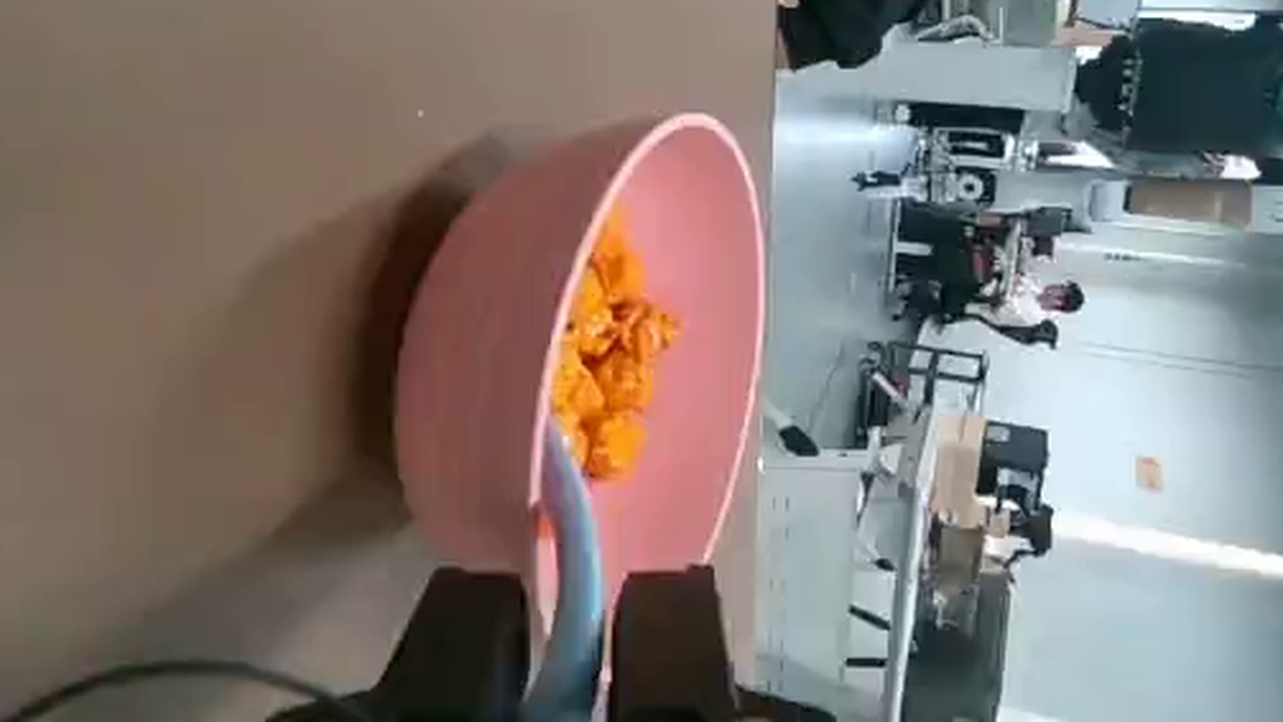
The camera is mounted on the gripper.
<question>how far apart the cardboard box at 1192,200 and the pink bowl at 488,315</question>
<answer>80 in</answer>
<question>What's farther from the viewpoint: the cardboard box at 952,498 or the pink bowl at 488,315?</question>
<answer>The cardboard box</answer>
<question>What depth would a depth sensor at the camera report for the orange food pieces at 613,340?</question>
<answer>11 in</answer>
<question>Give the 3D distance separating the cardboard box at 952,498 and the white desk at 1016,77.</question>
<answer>41 in</answer>
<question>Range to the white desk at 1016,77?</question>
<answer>77 in</answer>
